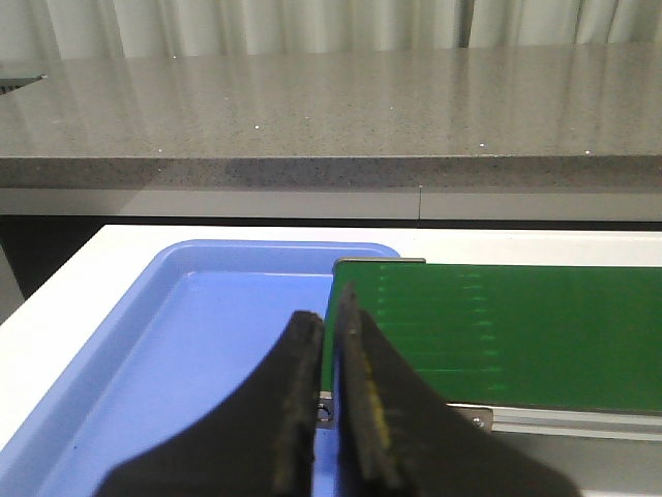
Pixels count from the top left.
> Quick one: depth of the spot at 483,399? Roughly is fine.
Approx. 12 inches
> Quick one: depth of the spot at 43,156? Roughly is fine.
Approx. 25 inches
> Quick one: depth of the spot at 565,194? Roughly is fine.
Approx. 23 inches
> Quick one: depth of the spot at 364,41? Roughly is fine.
Approx. 44 inches
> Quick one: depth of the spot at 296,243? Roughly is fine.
Approx. 22 inches
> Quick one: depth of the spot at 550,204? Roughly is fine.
Approx. 23 inches
